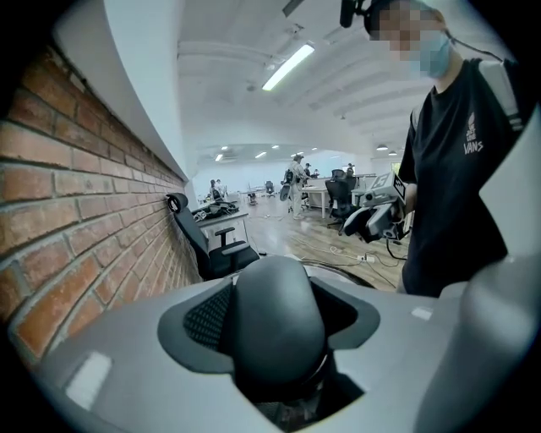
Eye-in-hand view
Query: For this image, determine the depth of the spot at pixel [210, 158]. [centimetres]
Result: It's 475.7 cm away.
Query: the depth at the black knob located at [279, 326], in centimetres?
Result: Looks like 6.6 cm.
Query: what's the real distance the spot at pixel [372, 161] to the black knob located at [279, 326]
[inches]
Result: Close to 247.7 in.
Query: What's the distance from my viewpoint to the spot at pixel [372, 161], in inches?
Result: I'd say 163.0 in.
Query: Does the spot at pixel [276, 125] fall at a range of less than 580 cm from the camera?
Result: Yes
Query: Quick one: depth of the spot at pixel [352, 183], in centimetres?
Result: 204.2 cm from the camera.
